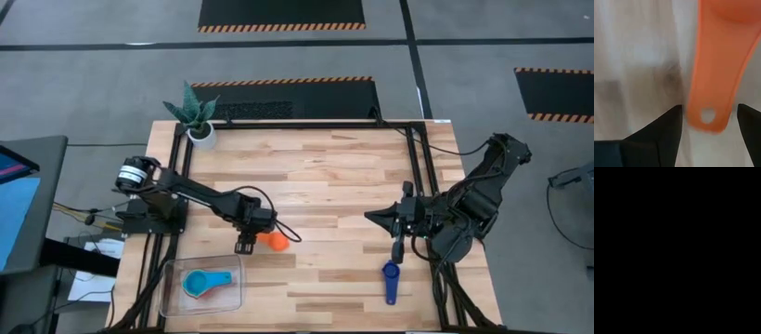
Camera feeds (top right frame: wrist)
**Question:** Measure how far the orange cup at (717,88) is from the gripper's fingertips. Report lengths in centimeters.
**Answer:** 1.8

